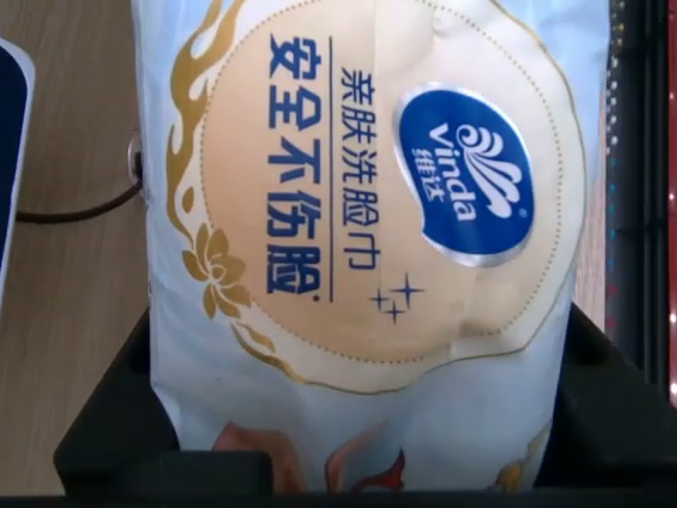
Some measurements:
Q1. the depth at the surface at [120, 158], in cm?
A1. 26.2 centimetres

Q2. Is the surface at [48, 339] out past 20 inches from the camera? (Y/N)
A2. N

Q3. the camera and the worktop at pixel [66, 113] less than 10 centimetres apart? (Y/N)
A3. N

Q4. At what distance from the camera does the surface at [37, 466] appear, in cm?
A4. 22.2 centimetres

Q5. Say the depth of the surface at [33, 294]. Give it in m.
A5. 0.211 metres

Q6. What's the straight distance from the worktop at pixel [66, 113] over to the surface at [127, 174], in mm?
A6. 53 millimetres

